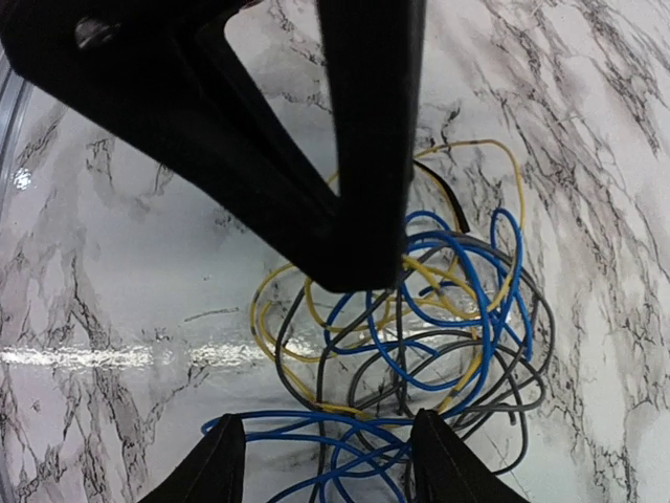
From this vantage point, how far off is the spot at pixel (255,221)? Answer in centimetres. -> 6.1cm
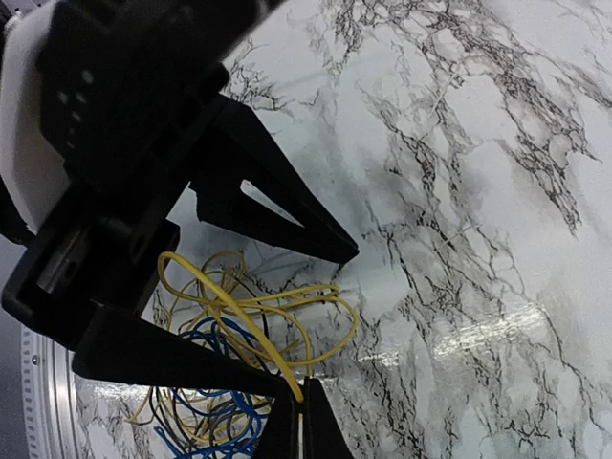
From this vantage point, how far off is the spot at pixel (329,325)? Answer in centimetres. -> 17.2cm
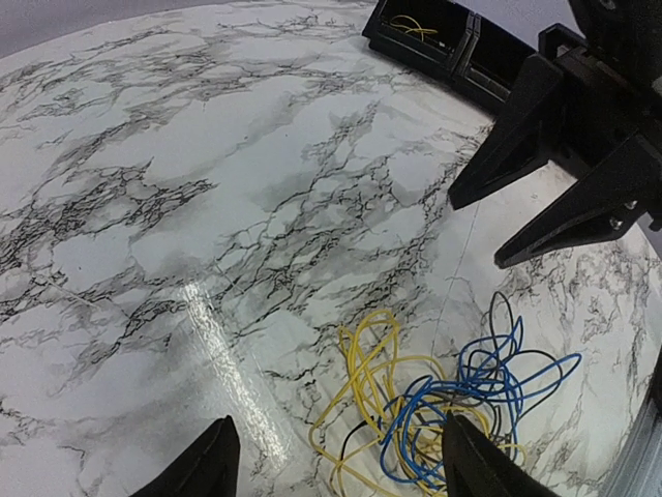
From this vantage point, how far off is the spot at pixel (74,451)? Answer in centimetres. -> 13.0cm
